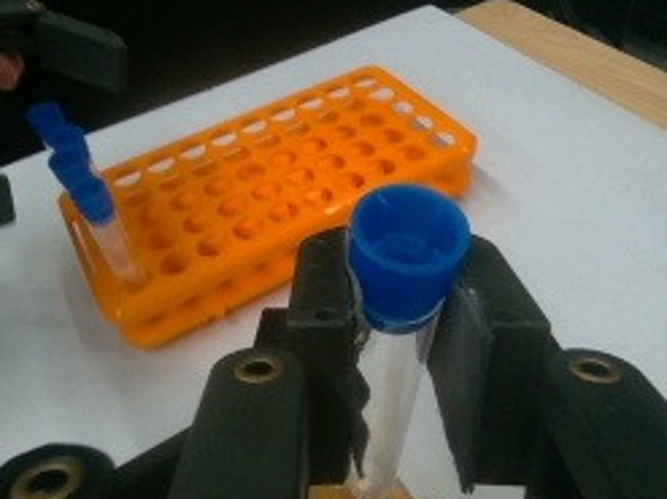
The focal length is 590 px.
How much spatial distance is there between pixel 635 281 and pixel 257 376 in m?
0.326

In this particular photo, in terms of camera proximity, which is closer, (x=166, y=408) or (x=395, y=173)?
(x=166, y=408)

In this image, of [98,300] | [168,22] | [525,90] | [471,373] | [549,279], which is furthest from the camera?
[168,22]

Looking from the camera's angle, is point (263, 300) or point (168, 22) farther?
point (168, 22)

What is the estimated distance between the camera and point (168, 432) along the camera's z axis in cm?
30.2

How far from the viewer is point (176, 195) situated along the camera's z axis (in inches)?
14.02

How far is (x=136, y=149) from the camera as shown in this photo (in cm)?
47.2

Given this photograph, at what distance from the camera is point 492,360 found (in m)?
0.072

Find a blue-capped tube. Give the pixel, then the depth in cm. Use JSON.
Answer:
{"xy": [392, 330], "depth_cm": 8.3}

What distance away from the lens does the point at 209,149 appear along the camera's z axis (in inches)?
15.16

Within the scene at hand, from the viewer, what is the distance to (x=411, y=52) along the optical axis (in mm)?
541

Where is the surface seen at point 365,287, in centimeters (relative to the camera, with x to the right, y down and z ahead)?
(0.4, 0.5, 7.7)

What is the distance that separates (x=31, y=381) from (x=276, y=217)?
0.550 feet

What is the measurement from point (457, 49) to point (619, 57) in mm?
149

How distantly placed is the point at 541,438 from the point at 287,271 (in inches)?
10.90

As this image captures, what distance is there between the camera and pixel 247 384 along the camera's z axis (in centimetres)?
6.7

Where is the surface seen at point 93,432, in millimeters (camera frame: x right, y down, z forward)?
(-125, 96, 306)

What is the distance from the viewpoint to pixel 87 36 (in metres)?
0.253
